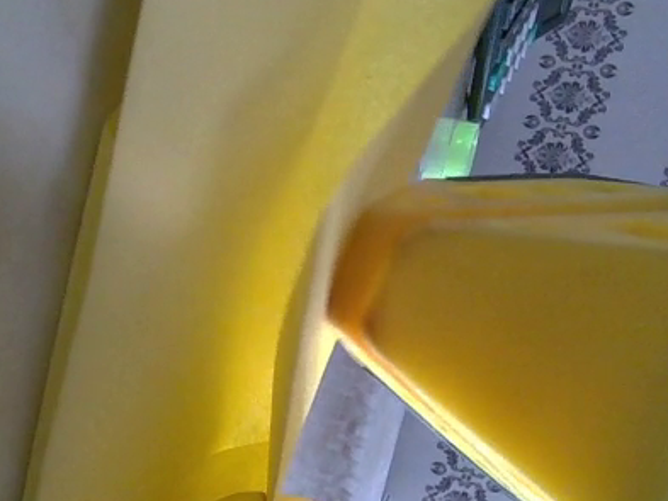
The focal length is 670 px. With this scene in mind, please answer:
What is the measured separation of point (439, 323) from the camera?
74 mm

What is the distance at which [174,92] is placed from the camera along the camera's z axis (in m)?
0.066

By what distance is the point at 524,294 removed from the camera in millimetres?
71

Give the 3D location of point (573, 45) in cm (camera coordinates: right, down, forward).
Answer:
(22.8, -19.7, 68.0)

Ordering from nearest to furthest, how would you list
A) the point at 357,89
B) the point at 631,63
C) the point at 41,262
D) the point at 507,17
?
the point at 41,262 → the point at 357,89 → the point at 507,17 → the point at 631,63

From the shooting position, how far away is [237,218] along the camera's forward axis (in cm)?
8.1

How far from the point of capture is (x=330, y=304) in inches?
3.17

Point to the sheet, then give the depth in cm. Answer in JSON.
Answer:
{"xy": [240, 213], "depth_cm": 8.1}

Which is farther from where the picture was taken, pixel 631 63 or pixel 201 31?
pixel 631 63

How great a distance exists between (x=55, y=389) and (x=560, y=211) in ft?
0.212

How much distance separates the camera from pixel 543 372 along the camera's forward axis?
0.232ft

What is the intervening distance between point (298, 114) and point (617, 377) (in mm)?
48

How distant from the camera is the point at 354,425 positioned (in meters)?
0.292

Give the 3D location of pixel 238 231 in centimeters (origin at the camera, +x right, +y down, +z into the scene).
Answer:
(-1.2, -0.2, 8.3)

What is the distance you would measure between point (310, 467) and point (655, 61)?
59.7 centimetres

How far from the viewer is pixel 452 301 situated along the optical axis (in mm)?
73
